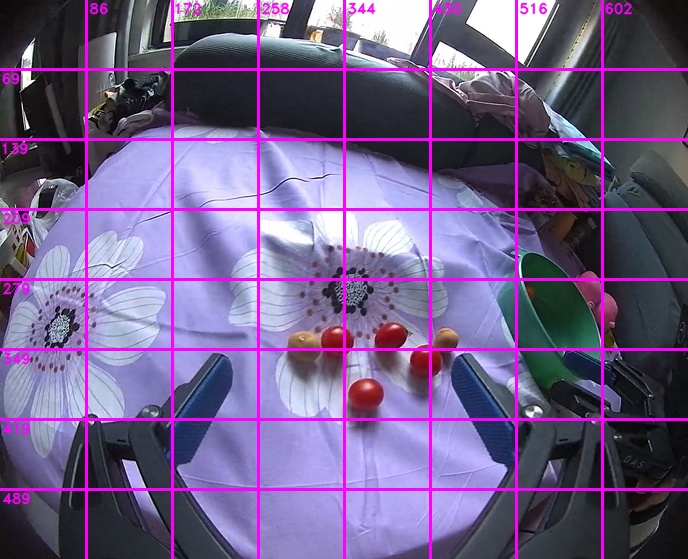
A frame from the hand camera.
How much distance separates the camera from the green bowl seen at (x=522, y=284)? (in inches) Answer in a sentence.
I'd say 10.0 inches.
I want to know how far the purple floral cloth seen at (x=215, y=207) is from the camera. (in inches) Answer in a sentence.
I'd say 10.6 inches.
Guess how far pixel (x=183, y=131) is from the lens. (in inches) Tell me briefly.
Somewhere near 14.6 inches.
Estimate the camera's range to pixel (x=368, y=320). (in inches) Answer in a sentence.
Pixel (x=368, y=320) sits about 10.0 inches away.
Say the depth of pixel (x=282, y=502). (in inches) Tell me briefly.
About 4.7 inches.
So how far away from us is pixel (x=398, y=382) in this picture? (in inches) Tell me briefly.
9.0 inches, roughly.
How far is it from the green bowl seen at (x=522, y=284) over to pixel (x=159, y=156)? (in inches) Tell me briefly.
Somewhere around 21.4 inches.
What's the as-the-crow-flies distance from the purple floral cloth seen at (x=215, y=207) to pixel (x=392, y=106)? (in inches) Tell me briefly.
roughly 17.5 inches
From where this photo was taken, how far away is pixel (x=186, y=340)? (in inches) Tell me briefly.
Roughly 7.2 inches from the viewpoint.
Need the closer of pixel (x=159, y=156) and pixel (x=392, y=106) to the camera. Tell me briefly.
Looks like pixel (x=159, y=156).
